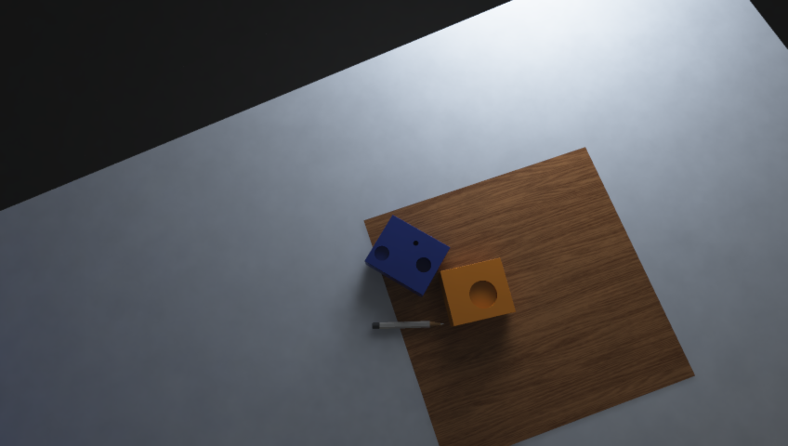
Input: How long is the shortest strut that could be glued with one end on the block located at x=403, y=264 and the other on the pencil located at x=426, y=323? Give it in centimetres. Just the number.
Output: 3.7
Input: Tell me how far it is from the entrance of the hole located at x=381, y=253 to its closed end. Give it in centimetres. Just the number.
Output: 0.7
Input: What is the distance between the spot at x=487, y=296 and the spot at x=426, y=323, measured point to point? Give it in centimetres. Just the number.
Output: 10.3
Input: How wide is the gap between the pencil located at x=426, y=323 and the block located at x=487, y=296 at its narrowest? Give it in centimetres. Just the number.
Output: 1.0
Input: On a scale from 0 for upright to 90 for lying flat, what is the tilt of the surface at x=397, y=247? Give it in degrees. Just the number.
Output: 90
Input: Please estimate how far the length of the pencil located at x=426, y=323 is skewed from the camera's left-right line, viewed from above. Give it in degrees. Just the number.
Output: 2
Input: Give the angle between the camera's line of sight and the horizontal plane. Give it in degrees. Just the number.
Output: 76
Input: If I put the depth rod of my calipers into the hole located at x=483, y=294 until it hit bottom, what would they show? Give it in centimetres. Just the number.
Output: 0.8
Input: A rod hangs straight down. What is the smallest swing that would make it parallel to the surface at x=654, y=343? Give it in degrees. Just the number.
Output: 90
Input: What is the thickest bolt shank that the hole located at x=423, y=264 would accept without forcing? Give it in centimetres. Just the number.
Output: 2.4
